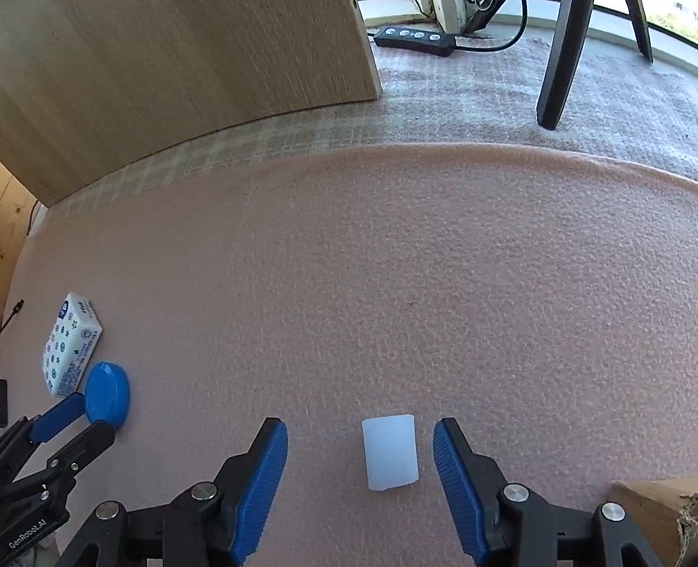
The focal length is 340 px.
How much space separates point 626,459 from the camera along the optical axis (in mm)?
98

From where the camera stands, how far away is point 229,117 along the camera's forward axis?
24.9 cm

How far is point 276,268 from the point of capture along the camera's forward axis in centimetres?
18.6

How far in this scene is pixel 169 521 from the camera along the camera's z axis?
0.054 meters

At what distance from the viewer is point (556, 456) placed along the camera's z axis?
0.111 metres

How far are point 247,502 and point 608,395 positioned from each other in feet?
0.478

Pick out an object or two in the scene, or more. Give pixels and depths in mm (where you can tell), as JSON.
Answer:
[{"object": "tissue pack", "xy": [70, 352], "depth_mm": 198}, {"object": "tripod leg", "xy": [560, 46]}, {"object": "small white translucent cap", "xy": [391, 452]}, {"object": "lid", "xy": [106, 394], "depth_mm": 184}, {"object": "power strip", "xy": [416, 38]}]

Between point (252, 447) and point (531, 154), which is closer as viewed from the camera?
point (252, 447)

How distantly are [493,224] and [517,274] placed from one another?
0.028 m

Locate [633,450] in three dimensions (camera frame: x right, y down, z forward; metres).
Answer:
(0.126, 0.067, 0.098)

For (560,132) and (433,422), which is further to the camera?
(560,132)

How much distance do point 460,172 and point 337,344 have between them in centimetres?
11.2

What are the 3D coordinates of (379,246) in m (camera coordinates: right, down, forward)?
(0.015, -0.019, 0.171)

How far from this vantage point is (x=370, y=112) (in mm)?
215

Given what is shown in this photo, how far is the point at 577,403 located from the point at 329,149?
20.0 centimetres

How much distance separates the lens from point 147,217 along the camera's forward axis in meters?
0.253

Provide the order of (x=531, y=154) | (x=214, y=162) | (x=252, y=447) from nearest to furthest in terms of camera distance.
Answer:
1. (x=252, y=447)
2. (x=531, y=154)
3. (x=214, y=162)

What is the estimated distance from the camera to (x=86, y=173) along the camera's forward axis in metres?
0.324
